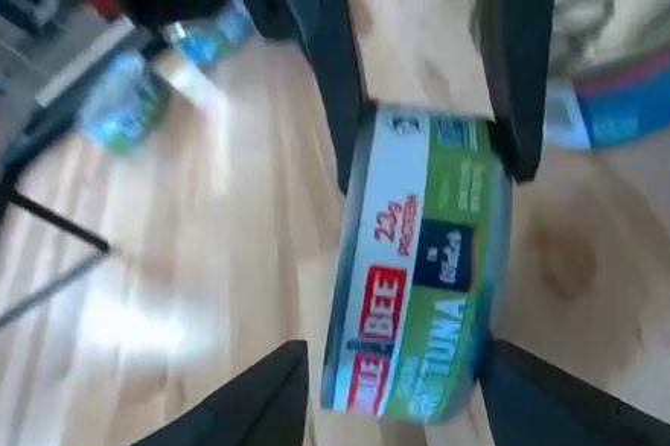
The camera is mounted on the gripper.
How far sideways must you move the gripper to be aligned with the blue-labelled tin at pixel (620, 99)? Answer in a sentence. To be in line with the blue-labelled tin at pixel (620, 99), the fingertips should slide 7.4 cm to the right.
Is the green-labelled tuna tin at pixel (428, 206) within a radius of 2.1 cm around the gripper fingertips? No
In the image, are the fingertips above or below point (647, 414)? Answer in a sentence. In the image, the fingertips are above point (647, 414).
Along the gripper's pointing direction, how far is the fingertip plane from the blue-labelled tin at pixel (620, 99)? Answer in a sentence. In the pointing direction, the distance still to close between the jaws and the blue-labelled tin at pixel (620, 99) is 7.0 cm.
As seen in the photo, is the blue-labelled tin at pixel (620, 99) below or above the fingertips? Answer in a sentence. The blue-labelled tin at pixel (620, 99) appears above the fingertips in the photo.
